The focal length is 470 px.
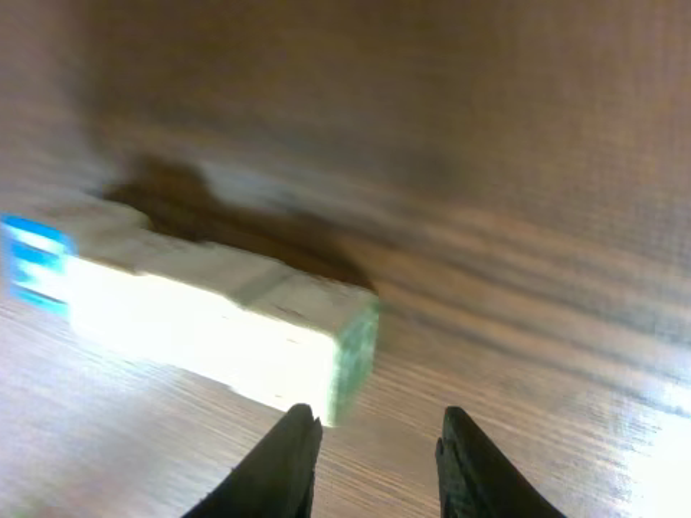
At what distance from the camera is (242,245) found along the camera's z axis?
0.515 feet

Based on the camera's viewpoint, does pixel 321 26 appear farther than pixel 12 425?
No

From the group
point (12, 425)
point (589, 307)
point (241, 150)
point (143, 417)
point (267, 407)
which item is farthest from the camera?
point (12, 425)

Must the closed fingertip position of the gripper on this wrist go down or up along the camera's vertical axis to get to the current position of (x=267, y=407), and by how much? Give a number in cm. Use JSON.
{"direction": "down", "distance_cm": 2.1}

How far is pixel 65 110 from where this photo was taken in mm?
173

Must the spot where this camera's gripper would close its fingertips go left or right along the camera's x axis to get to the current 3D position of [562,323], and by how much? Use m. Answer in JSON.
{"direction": "right", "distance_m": 0.052}

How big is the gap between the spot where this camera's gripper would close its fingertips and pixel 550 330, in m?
0.06

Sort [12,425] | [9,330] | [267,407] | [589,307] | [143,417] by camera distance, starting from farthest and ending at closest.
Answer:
[12,425], [9,330], [143,417], [267,407], [589,307]

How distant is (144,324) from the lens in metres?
0.14

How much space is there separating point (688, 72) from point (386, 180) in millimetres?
73

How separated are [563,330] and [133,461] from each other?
0.20m

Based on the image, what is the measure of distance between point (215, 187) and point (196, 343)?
0.169 feet

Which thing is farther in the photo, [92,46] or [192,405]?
[192,405]

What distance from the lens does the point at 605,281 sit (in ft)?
0.37

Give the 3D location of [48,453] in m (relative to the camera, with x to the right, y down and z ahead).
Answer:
(-0.156, 0.103, 0.255)

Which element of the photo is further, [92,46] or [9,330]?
[9,330]

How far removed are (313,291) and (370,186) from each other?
0.03 m

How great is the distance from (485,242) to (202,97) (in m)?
0.10

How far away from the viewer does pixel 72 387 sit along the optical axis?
22.6 cm

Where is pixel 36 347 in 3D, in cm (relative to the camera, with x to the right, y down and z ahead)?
(-14.5, 4.2, 22.8)

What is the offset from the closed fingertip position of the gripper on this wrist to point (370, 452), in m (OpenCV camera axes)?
(0.003, 0.033, 0.067)

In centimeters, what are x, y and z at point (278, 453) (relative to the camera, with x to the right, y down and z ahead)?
(-1.0, 3.0, 7.2)

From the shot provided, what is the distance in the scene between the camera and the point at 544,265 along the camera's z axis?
11.8cm

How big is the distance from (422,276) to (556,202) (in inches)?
1.63

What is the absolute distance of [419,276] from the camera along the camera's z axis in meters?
0.13

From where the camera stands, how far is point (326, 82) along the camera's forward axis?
0.421ft

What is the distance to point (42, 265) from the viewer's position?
152 mm
